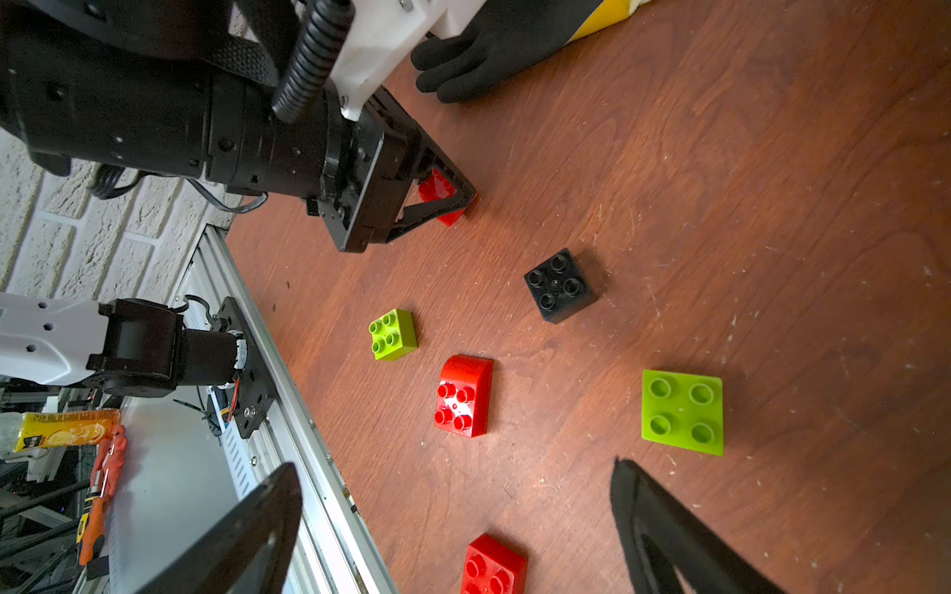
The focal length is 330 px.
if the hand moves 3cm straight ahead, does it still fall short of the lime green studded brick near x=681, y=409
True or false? true
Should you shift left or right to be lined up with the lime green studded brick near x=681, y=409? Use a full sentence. With respect to the fingers, the lime green studded brick near x=681, y=409 is located on the right.
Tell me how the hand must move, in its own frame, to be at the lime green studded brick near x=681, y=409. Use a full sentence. In the end effector's frame, the offset from the fingertips to the lime green studded brick near x=681, y=409 is 10.2cm to the right, 2.6cm down and 5.3cm forward.
